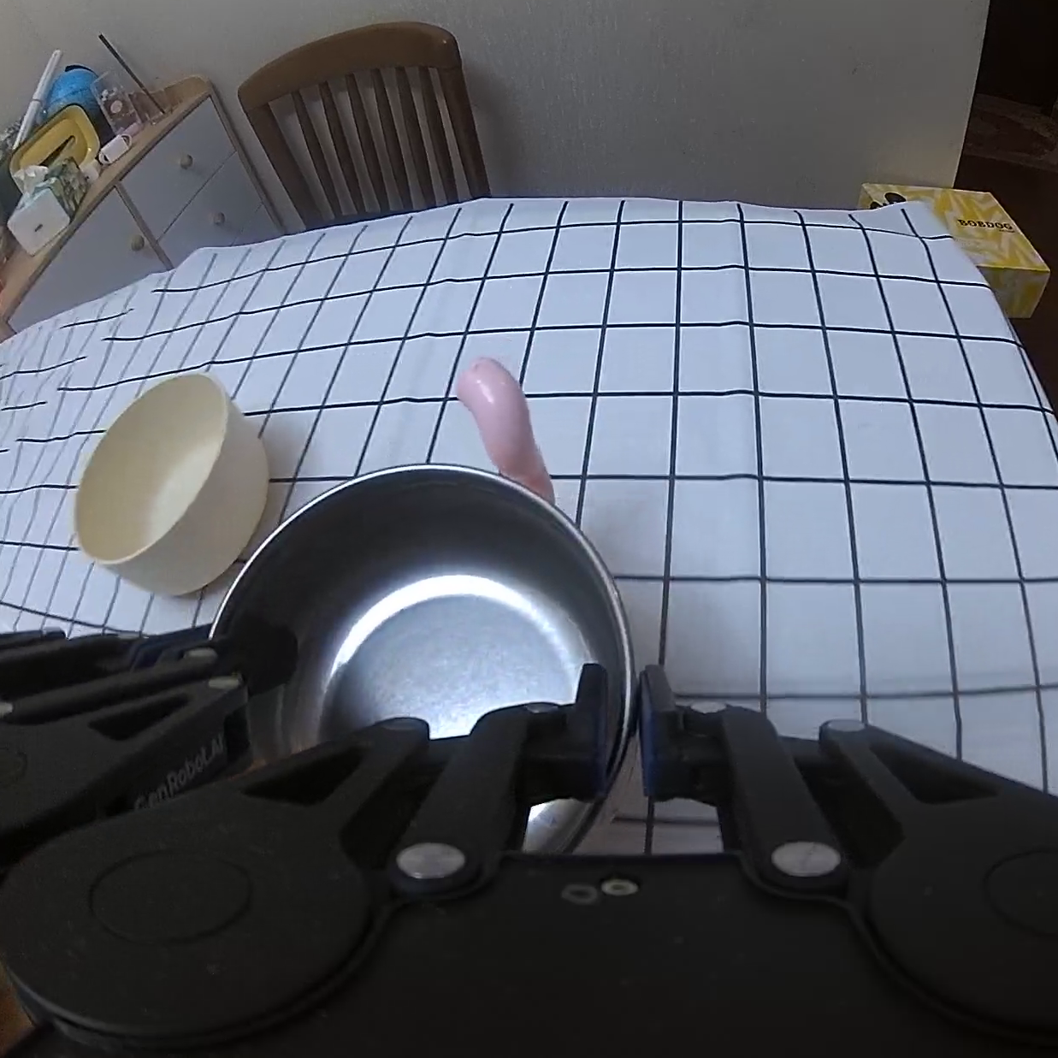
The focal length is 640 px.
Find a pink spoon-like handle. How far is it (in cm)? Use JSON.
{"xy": [513, 430], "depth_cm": 17.3}
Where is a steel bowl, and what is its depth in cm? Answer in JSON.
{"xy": [432, 593], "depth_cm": 18.0}
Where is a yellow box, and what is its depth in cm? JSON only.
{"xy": [984, 229], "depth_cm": 83.9}
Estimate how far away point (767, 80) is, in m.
0.786
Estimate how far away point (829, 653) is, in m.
0.228
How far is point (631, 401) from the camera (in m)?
0.294
